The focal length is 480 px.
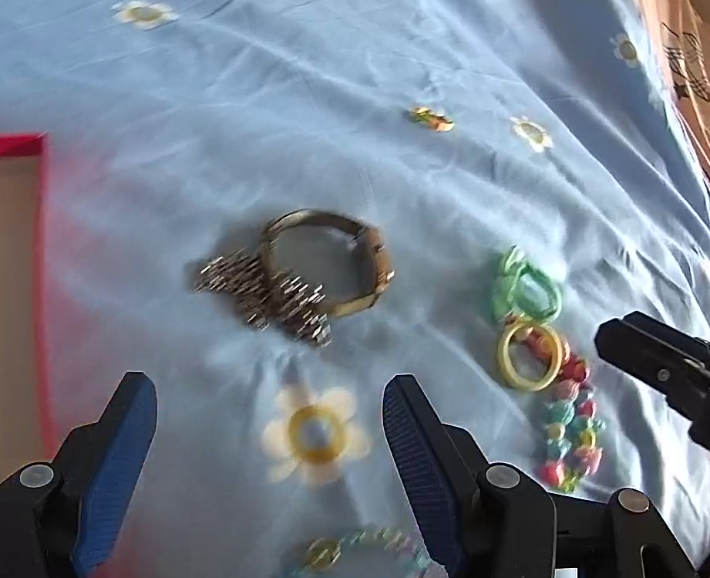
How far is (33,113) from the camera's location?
205 millimetres

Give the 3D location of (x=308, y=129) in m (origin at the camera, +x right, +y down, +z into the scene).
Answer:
(-0.025, -0.093, 0.268)

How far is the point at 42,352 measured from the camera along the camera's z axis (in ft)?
0.47

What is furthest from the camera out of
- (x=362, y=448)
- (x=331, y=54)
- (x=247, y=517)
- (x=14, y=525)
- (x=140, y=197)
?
(x=331, y=54)

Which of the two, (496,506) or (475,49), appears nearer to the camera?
(496,506)

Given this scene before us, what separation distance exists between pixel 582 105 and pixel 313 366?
19.25 inches

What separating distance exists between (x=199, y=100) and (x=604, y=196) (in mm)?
338

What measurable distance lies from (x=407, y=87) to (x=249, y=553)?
334 mm

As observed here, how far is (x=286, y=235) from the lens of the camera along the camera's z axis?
236 mm

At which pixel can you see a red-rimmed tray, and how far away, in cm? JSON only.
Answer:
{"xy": [36, 249], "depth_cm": 16.9}

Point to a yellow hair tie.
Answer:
(523, 358)

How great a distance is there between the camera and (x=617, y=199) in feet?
1.25

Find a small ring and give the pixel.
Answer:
(431, 117)

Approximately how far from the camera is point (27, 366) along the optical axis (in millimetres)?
155

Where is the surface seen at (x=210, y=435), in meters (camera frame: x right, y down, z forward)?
(-0.055, 0.058, 0.173)

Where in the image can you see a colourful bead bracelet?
(569, 435)

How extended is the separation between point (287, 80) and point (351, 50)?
9.0 cm

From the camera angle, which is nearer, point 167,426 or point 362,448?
point 167,426

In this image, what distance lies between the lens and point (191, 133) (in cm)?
23.2

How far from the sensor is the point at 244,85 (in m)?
0.28

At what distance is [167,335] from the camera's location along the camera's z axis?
0.19 m

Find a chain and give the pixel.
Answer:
(311, 292)
